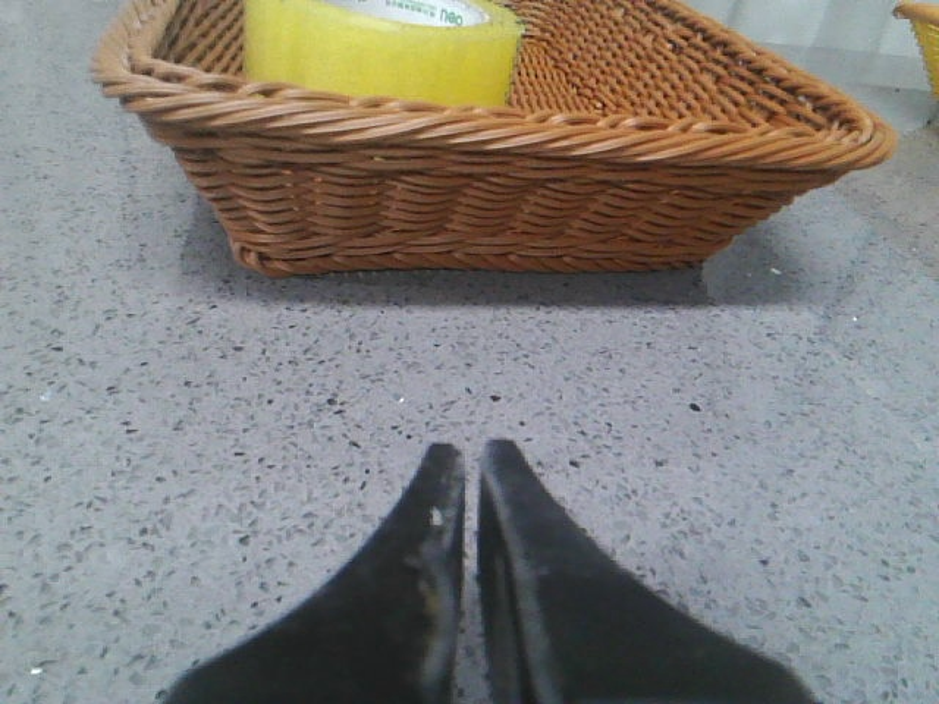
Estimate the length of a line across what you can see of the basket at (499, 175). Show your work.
Real span ~ 22.5 cm
Edge pixels: (156, 137), (894, 137)
Apparent span = 894 - 156 = 738 px
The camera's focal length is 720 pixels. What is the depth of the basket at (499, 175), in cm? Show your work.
Distance = focal length * real span / apparent span = 720 * 22.5 / 738 = 22.0 cm
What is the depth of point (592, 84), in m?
0.40
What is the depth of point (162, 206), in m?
0.26
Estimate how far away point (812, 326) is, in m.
0.26
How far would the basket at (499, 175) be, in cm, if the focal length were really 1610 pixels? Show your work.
Distance = focal length * real span / apparent span = 1610 * 22.5 / 738 = 49.1 cm
